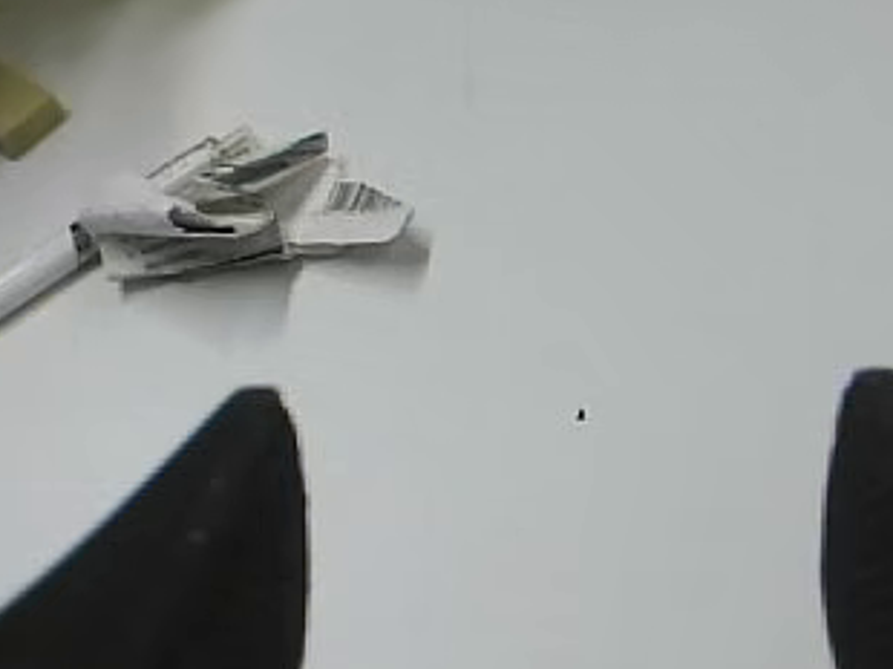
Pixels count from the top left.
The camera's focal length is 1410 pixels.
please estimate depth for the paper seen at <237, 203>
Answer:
About 41.2 cm from the camera.
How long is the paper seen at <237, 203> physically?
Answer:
About 7.8 cm, I think.
